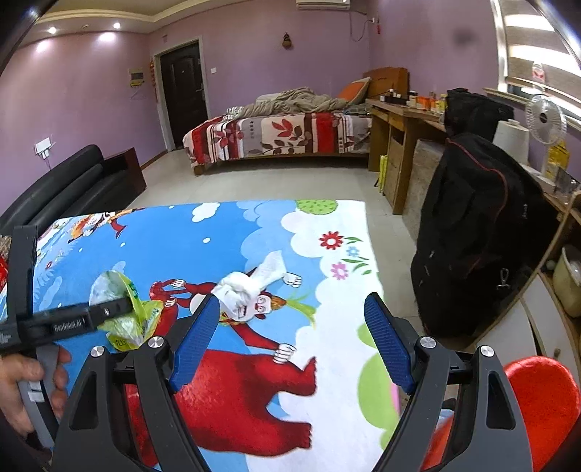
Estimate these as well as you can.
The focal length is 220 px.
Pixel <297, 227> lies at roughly 37 centimeters from the camera.
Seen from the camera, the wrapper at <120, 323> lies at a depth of 16 centimeters.
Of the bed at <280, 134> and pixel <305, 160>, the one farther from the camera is pixel <305, 160>.
